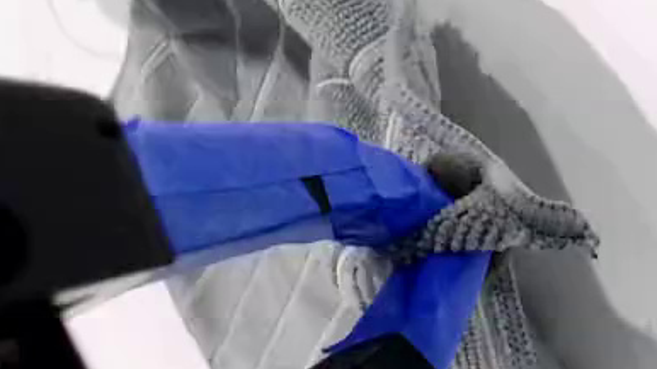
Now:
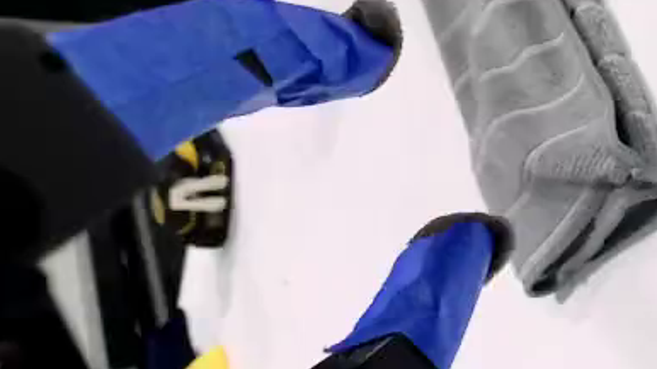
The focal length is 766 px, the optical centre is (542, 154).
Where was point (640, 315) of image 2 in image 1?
out of view
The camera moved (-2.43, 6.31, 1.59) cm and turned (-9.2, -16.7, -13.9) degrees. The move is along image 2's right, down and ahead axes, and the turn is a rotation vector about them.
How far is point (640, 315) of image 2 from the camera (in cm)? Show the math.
In image 1: out of view, so can't triangulate
Depth ≈ 28.5 cm
